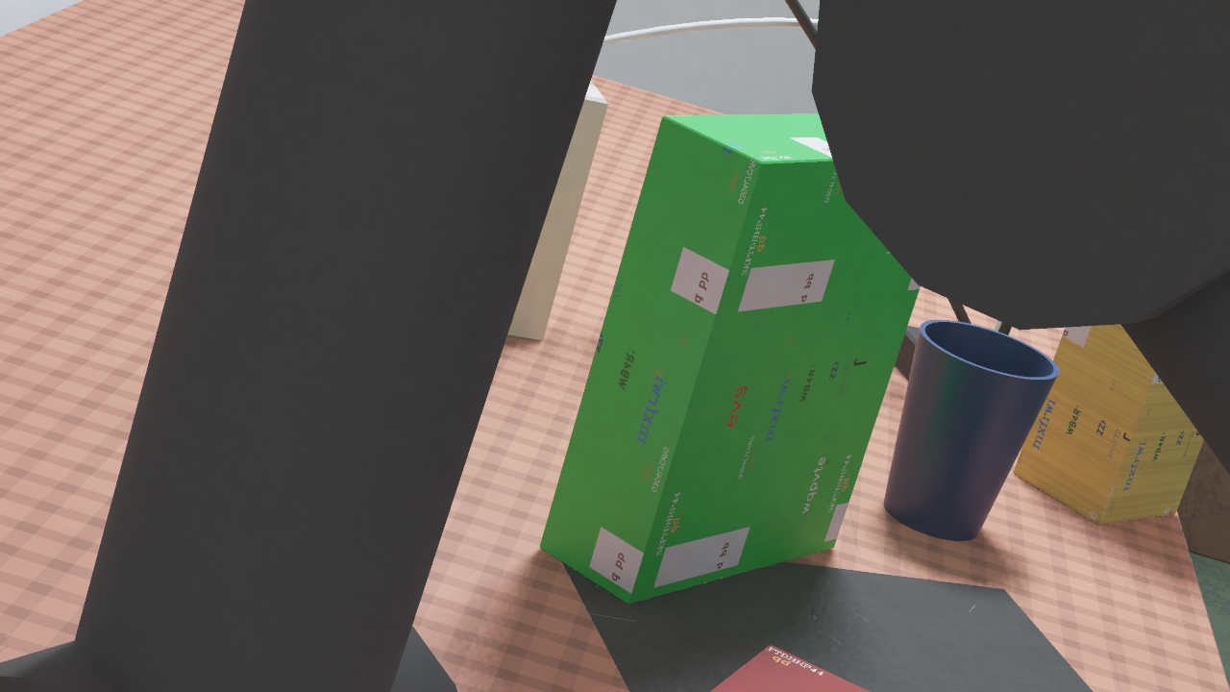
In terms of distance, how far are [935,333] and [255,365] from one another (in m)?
0.84

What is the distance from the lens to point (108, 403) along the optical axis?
1.08 m

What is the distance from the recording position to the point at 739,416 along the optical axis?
103.4cm

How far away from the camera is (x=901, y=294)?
1.10 meters

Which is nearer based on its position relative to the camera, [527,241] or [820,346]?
[527,241]

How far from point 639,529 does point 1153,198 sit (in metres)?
0.68

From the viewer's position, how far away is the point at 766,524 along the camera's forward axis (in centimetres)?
109.4

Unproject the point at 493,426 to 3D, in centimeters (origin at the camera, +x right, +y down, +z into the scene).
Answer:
(-6.3, 4.2, 118.9)

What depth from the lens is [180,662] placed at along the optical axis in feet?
1.45

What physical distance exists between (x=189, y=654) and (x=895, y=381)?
103.5 centimetres

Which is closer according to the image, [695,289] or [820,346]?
[695,289]

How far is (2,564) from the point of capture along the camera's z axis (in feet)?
2.99

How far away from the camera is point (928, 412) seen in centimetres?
119.1

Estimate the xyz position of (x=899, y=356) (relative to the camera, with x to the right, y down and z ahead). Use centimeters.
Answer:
(18.3, 0.6, 146.3)

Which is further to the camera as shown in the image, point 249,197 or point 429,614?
point 429,614

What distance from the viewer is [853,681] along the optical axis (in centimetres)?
101.9

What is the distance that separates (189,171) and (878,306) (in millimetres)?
549
